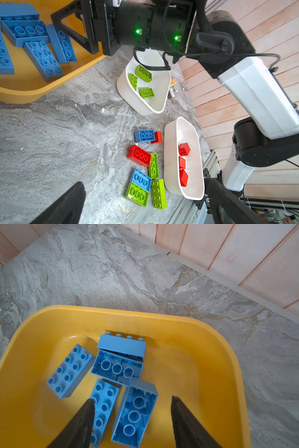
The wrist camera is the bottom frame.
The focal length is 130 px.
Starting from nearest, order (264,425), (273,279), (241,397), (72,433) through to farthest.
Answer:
1. (72,433)
2. (241,397)
3. (264,425)
4. (273,279)

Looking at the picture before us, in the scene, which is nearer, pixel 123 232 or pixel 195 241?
pixel 195 241

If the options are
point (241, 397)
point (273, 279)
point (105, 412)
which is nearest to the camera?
point (241, 397)

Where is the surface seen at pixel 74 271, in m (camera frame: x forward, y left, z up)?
(0.242, 0.159, 0.128)

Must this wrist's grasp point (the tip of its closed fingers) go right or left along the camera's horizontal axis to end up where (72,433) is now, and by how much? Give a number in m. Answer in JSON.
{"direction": "left", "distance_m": 0.023}

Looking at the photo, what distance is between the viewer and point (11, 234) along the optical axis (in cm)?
27.3

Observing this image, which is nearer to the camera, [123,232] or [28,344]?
[28,344]

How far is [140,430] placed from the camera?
0.425 ft

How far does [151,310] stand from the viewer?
21.5 cm

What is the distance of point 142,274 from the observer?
0.796 feet

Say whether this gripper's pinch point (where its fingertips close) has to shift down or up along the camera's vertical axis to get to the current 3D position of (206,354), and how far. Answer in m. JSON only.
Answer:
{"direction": "up", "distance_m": 0.029}

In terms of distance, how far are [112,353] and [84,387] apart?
6.4 cm

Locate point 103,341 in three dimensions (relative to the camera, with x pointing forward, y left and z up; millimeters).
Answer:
(161, 63, -7)

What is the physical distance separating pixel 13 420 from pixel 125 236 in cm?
35.7

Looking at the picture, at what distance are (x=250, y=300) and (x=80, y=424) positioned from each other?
27.9cm

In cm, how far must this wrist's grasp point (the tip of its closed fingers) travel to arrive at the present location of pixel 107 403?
6.8

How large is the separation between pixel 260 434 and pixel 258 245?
0.791 feet

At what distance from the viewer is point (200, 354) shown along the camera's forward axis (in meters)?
0.17

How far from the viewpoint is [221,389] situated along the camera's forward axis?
139mm

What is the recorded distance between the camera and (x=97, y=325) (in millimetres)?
167

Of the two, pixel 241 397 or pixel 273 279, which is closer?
pixel 241 397

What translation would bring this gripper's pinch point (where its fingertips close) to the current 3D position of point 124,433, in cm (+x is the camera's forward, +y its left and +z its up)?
(3.6, 1.1, -4.7)

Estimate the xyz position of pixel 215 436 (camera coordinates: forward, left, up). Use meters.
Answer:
(0.137, -0.064, -0.093)

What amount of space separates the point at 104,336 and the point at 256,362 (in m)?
0.21

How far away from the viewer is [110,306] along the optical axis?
21.5 cm

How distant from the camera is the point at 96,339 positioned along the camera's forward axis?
0.19 metres

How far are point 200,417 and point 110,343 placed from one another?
138 mm
